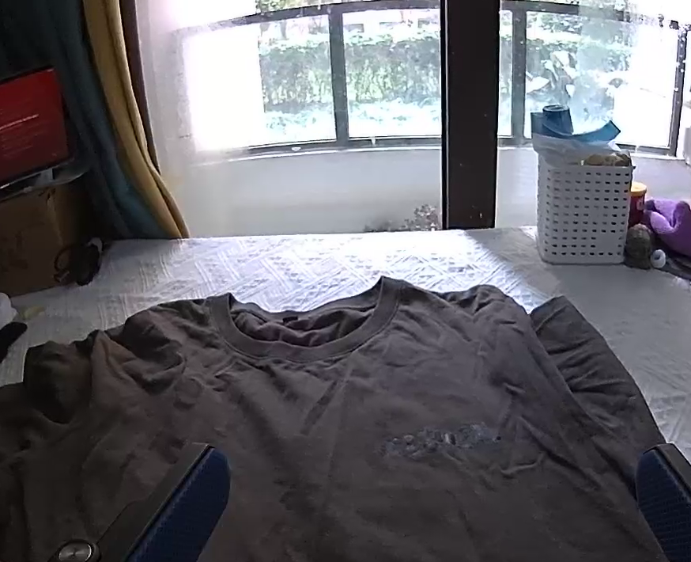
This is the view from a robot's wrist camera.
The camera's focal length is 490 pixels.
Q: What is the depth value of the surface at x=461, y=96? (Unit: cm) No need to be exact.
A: Depth: 57 cm.
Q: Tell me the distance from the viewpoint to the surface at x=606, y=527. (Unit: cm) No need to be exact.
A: Looks like 21 cm.
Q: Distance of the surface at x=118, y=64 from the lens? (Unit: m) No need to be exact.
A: Depth: 0.52 m.
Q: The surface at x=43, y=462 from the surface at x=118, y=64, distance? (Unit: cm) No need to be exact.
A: That's roughly 46 cm.
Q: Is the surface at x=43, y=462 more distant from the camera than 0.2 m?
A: yes
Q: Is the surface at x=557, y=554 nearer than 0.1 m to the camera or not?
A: no
